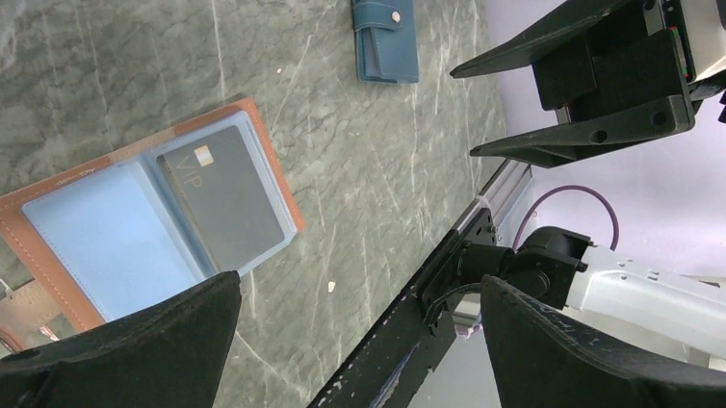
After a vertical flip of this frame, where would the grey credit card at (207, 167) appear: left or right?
Left.
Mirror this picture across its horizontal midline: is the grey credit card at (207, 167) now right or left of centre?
Left.
